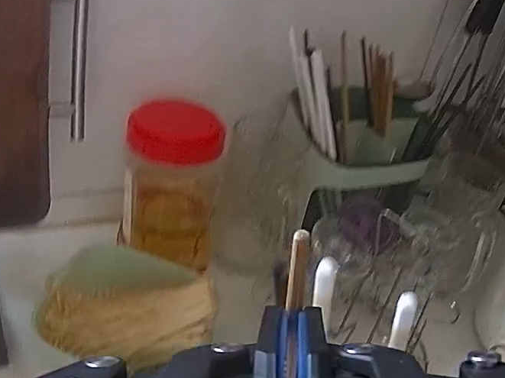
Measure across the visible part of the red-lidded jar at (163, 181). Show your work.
Real size ≈ 8.7 cm
Opposite edges: (125, 177), (217, 188)
Apparent size = √((217 - 125)² + (188 - 177)²) = 93 px
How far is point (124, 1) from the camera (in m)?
0.483
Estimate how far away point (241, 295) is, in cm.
58.7
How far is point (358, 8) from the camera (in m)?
0.612
